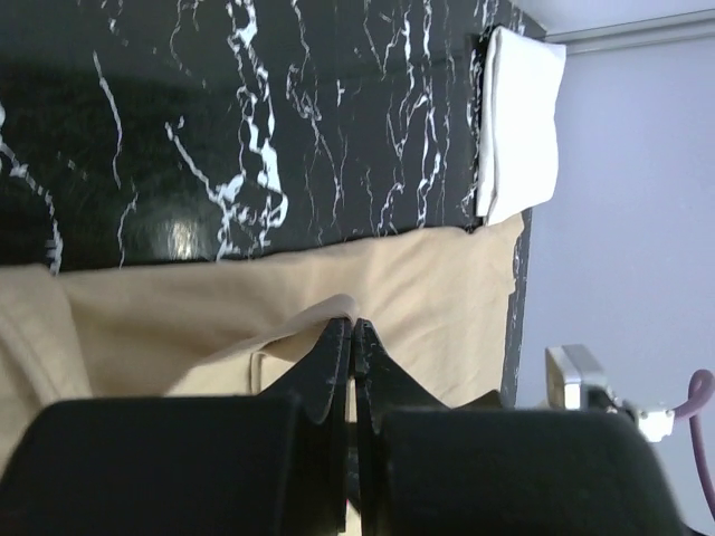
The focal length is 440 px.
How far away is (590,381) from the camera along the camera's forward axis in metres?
0.234

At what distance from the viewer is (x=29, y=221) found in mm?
168

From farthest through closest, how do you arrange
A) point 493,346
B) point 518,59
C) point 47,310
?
point 493,346 → point 518,59 → point 47,310

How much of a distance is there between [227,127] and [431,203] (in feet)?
0.809

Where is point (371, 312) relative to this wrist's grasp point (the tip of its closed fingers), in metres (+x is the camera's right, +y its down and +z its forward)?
(0.012, 0.014, 0.220)

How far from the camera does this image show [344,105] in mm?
308

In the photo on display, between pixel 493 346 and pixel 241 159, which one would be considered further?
pixel 493 346

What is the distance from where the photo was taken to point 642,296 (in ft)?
2.348

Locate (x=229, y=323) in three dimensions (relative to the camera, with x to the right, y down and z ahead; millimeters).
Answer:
(-75, 30, 251)

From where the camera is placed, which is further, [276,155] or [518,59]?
[518,59]

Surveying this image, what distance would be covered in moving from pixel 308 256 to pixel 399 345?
166 millimetres

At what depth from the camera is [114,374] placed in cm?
20.3

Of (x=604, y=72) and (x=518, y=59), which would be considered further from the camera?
(x=604, y=72)

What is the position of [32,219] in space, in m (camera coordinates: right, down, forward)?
(-0.128, -0.021, 0.169)

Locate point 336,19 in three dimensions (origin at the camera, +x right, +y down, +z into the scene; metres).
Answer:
(-0.015, -0.169, 0.288)

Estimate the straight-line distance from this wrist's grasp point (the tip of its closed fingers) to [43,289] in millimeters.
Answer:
119

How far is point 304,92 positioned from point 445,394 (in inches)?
15.43

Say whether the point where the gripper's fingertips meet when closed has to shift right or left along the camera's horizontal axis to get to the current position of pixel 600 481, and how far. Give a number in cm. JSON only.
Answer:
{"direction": "right", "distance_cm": 1.9}

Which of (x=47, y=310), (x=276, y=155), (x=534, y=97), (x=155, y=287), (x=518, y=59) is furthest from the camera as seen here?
(x=534, y=97)

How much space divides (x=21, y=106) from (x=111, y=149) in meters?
0.033

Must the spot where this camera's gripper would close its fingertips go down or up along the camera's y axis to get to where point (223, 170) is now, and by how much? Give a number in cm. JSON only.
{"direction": "up", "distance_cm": 7.5}

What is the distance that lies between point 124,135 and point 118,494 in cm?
20.0

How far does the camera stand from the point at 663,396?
0.735 metres

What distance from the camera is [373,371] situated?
9.5 cm

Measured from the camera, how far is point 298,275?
11.16 inches

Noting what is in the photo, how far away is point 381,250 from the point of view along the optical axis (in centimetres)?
36.1

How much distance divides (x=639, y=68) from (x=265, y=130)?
0.659 metres
